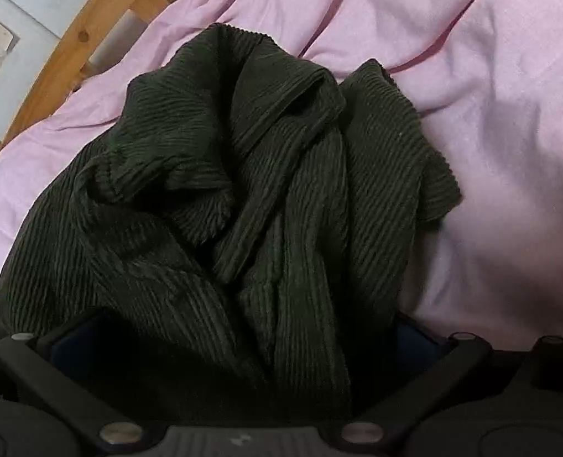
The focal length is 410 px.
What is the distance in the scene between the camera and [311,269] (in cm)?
11.0

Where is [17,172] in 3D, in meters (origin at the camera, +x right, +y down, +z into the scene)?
(-0.408, -0.087, 0.547)

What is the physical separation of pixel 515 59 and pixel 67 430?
0.526ft

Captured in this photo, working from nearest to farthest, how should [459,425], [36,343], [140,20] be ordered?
[459,425], [36,343], [140,20]

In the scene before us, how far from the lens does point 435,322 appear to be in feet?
0.43

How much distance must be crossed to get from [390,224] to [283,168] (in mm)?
35

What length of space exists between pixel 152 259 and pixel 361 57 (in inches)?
6.24

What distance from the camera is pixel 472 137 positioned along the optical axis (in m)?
0.14

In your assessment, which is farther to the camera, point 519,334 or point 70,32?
point 70,32

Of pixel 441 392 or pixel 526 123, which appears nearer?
pixel 441 392

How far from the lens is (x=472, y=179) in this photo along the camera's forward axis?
0.444ft

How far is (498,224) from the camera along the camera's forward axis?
0.12m

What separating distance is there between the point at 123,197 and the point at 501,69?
13.5 centimetres

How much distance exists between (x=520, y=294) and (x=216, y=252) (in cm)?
9.3

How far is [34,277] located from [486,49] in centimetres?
18.4

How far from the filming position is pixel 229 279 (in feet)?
0.38

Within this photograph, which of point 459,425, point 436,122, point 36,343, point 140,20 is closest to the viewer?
point 459,425

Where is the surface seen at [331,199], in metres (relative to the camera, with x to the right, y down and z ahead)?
(0.014, -0.008, 0.117)

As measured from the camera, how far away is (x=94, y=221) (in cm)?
11.2

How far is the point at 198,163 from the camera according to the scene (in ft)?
0.38

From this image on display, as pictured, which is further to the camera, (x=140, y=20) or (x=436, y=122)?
(x=140, y=20)

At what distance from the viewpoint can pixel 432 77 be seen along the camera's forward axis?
166 mm

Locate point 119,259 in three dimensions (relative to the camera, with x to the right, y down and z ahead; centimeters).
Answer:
(-4.6, 0.9, 11.3)
